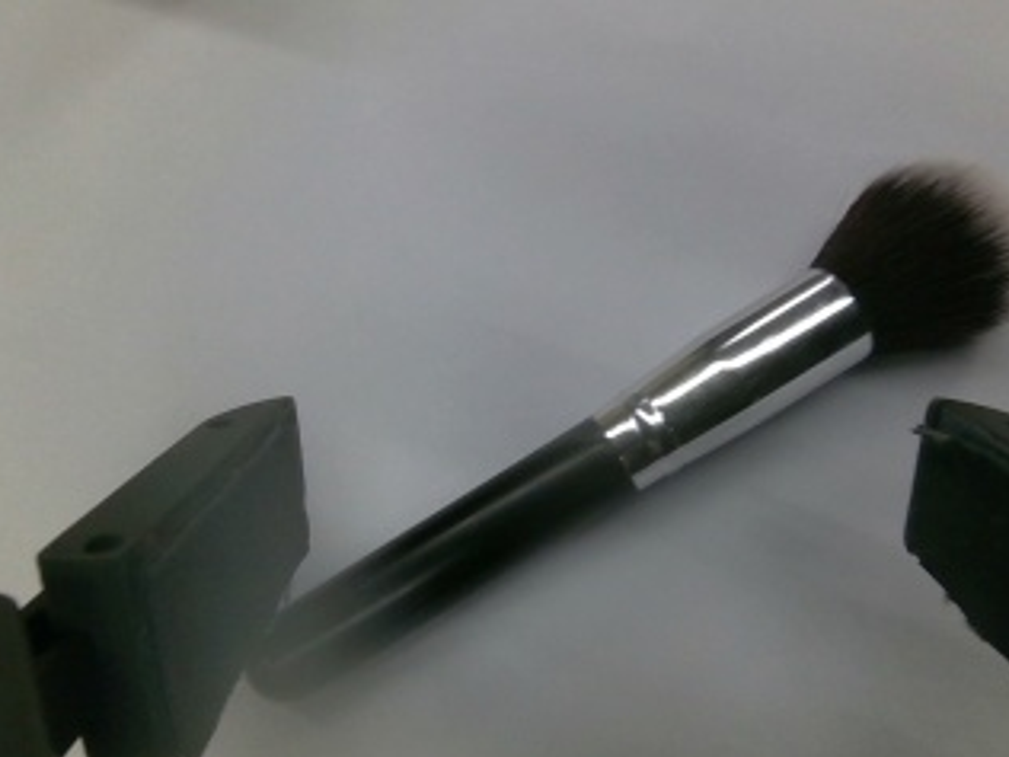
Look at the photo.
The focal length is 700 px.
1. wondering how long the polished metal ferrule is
Around 50 mm, longest side.
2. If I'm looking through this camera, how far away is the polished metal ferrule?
Maybe 125 mm.
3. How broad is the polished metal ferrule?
About 19 mm.
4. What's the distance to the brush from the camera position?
Roughly 123 mm.
